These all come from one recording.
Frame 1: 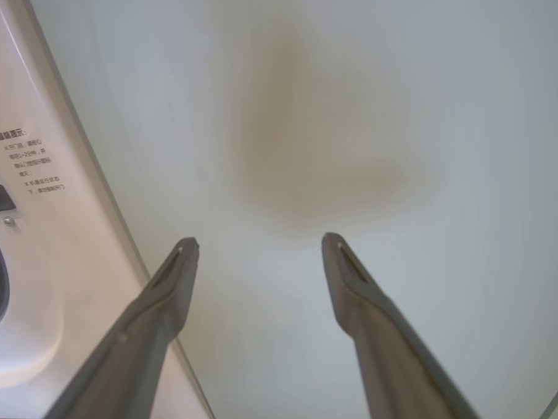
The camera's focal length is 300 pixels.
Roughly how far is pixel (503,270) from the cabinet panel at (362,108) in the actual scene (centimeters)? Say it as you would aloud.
Nineteen centimetres
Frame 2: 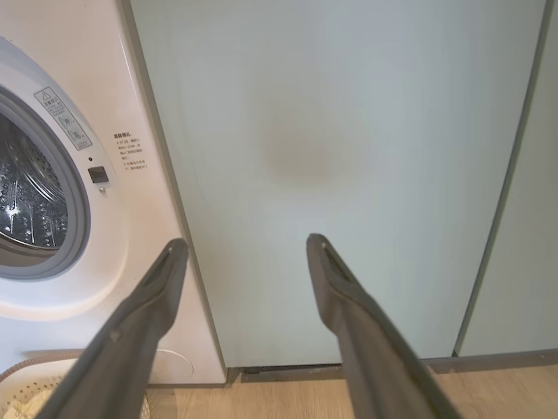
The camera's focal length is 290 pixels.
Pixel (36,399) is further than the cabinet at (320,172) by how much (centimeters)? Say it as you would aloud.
Eleven centimetres
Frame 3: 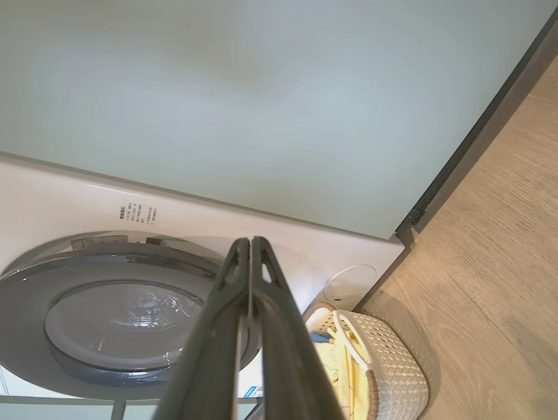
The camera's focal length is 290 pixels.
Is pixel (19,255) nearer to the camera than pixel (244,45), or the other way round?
Pixel (244,45)
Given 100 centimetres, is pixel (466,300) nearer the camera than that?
Yes
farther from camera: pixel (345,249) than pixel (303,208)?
Yes
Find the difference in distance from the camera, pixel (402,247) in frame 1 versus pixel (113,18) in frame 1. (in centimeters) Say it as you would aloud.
Nine centimetres
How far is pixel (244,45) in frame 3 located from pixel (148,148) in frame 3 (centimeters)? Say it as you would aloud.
Sixteen centimetres
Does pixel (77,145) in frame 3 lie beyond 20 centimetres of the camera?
Yes
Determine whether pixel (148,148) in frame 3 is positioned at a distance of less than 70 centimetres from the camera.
Yes
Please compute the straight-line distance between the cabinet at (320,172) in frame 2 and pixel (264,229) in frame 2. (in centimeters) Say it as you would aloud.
Eleven centimetres
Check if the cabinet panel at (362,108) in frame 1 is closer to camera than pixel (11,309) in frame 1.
Yes
